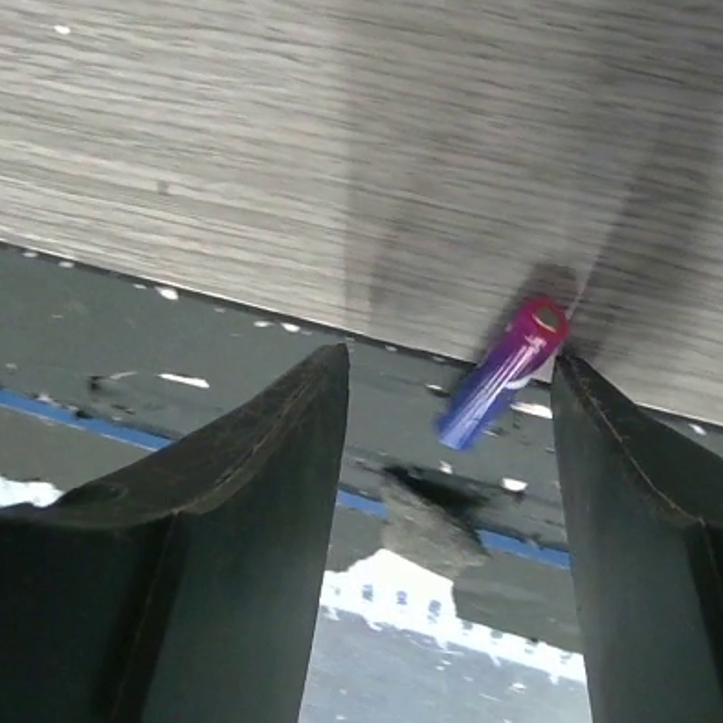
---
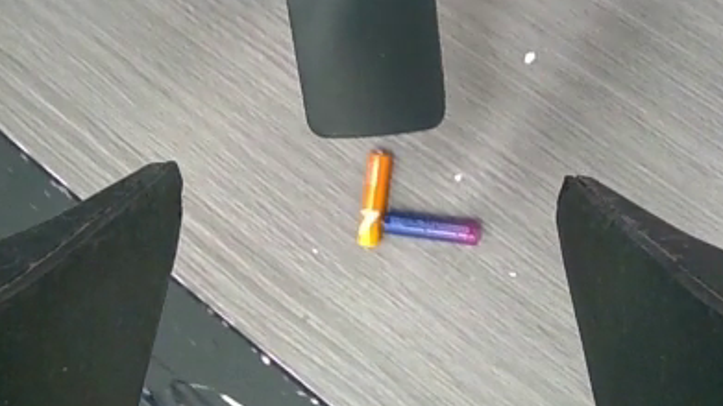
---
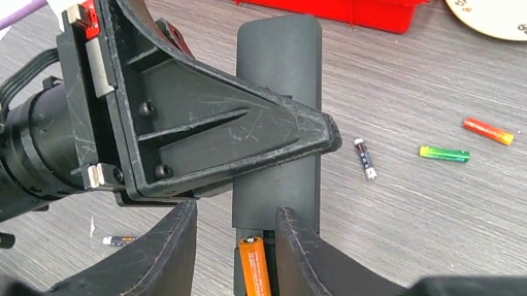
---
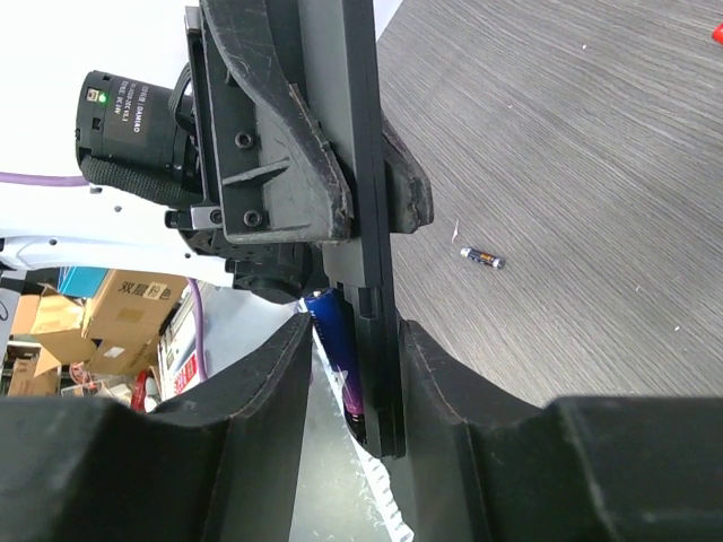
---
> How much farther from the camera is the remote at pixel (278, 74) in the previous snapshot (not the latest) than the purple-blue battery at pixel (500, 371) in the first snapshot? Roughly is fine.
3 centimetres
